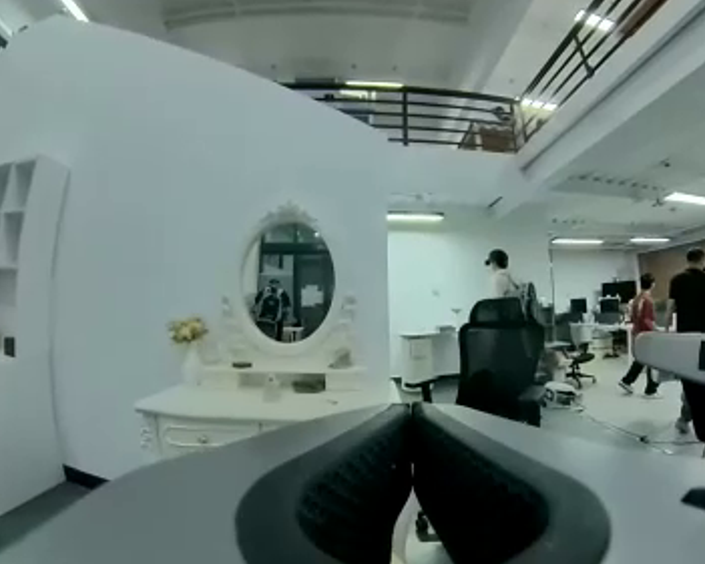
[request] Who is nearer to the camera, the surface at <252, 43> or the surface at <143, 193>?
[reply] the surface at <143, 193>
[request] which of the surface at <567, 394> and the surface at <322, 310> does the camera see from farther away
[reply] the surface at <567, 394>
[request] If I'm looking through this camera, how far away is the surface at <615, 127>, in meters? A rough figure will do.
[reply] ~1.7 m
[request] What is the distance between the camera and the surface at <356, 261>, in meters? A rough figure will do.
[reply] ~1.5 m
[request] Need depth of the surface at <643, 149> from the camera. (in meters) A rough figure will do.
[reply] ~2.0 m
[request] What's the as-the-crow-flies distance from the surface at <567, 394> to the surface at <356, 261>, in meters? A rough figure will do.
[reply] ~3.8 m
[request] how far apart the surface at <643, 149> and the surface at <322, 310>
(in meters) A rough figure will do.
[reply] ~3.3 m
